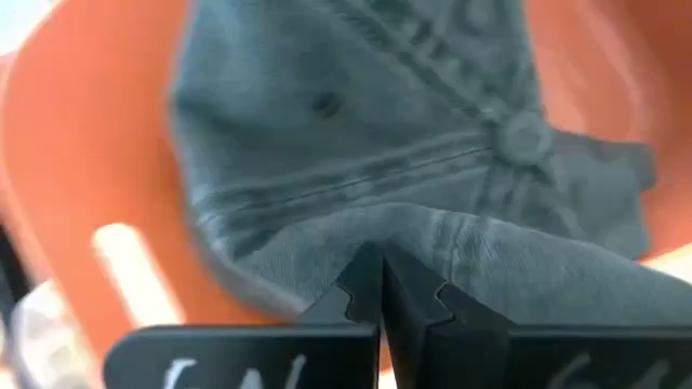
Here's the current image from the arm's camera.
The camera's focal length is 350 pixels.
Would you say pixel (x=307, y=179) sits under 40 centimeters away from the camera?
yep
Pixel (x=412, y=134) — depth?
14.9 centimeters
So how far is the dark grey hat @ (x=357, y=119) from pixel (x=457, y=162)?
4.6 centimeters
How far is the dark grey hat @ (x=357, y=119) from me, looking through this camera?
15.1 centimeters
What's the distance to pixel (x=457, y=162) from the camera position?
14.7 centimeters
